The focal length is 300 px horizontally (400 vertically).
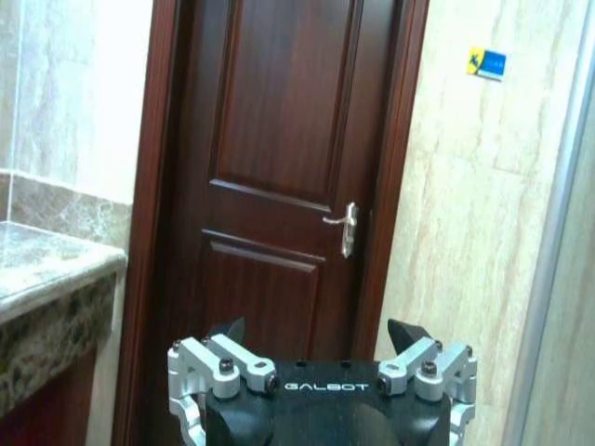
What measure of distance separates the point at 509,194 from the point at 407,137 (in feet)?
1.237

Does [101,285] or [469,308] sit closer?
[101,285]

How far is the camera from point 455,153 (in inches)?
38.67

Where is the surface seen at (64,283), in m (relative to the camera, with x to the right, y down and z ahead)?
(-0.542, 0.097, 0.684)

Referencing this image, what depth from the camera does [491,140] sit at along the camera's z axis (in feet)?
3.232

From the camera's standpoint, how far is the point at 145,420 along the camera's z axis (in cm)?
105.6

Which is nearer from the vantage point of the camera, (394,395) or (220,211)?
(394,395)

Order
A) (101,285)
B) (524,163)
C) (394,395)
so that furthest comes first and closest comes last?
1. (524,163)
2. (101,285)
3. (394,395)

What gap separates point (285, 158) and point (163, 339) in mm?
650

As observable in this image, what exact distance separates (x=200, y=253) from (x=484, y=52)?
3.515 ft

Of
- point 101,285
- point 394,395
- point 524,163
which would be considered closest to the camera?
point 394,395

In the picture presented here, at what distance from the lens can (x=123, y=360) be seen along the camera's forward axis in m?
0.950

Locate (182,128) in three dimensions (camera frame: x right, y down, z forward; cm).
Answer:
(-41.0, -25.4, 103.6)

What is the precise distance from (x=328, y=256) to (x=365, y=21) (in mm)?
626

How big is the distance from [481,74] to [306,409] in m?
1.118

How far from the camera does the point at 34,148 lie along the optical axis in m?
0.935

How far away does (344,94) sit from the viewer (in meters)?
1.055

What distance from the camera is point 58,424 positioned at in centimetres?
83.1

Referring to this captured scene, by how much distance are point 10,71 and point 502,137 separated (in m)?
1.543

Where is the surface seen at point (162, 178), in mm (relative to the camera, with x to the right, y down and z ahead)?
(-447, -116, 963)

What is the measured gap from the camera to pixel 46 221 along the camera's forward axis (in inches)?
36.51

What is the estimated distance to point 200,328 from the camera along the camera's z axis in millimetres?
1073
